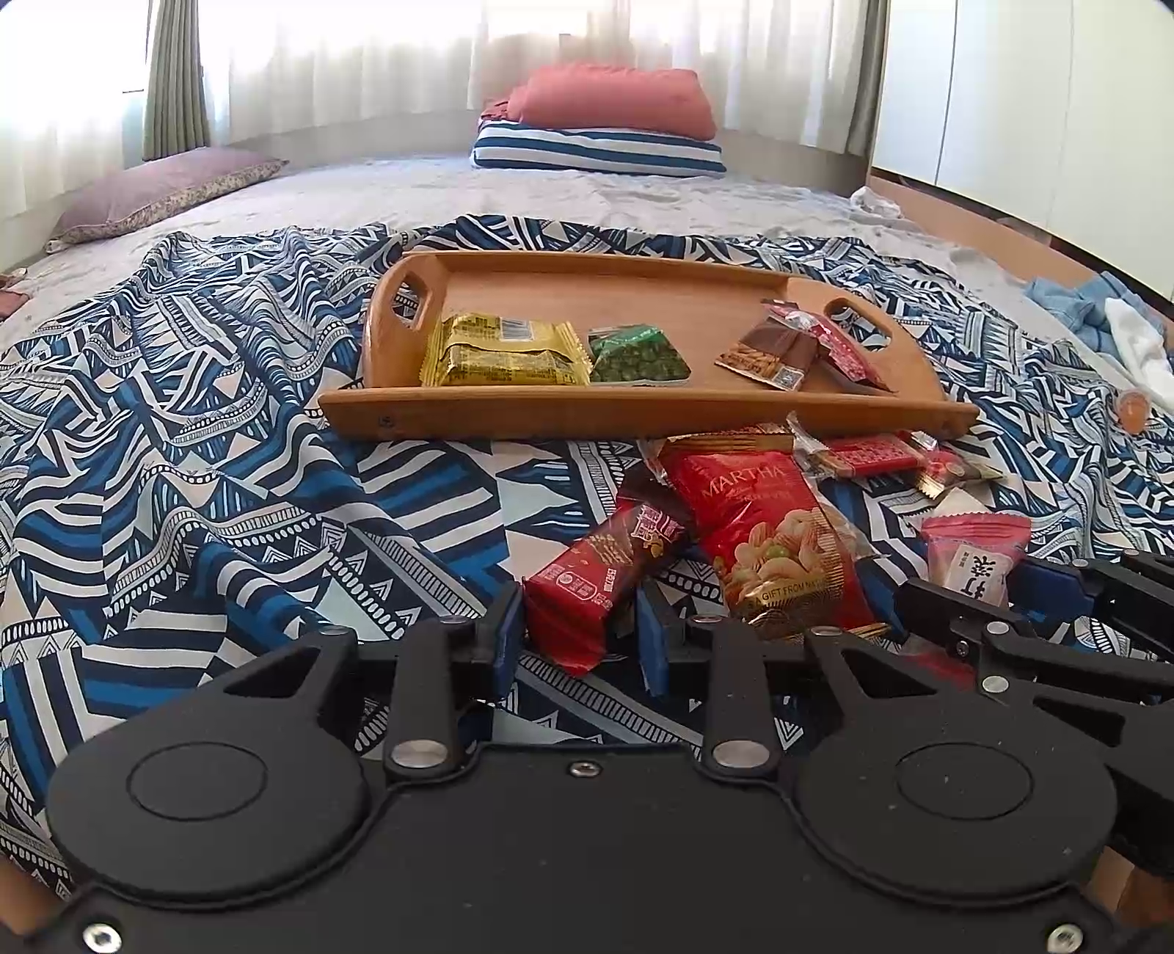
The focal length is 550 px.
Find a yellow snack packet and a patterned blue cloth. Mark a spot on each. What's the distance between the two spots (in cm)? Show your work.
Yellow snack packet: pixel (470, 349), depth: about 27.3 cm
Patterned blue cloth: pixel (185, 511), depth: about 16.3 cm
Offset in the image plane: about 11.7 cm
Depth offset = 27.3 - 16.3 = 11.0 cm
Distance = sqrt(offset in the image plane^2 + depth offset^2) = sqrt(11.7^2 + 11.0^2) = 16.1 cm
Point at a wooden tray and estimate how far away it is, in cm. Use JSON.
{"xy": [703, 306], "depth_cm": 40.5}
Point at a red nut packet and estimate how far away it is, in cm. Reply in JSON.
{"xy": [572, 597], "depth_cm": 14.0}
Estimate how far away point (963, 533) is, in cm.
16.3
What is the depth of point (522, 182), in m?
0.954
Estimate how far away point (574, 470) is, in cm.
23.2
